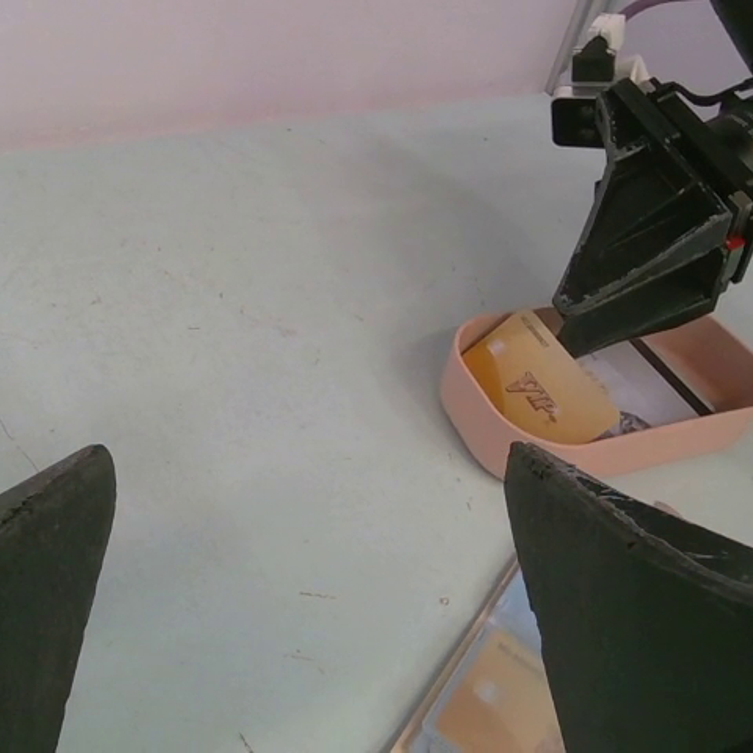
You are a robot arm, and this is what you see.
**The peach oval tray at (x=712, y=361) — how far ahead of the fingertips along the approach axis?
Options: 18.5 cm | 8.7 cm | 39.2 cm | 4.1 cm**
18.5 cm

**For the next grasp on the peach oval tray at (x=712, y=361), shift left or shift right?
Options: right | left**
right

